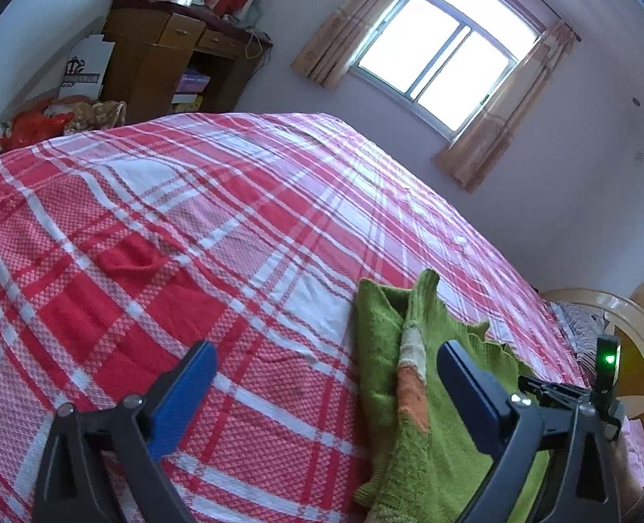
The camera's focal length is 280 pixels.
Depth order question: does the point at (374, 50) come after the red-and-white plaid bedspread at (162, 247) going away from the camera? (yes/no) Yes
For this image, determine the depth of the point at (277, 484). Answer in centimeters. About 8.4 centimeters.
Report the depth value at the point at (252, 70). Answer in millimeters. 1660 millimeters or so.
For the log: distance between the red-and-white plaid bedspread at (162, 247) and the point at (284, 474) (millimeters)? Estimated: 129 millimeters.
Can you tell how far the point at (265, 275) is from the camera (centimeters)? Around 16.9 centimeters.
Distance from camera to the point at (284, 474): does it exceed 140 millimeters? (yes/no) No
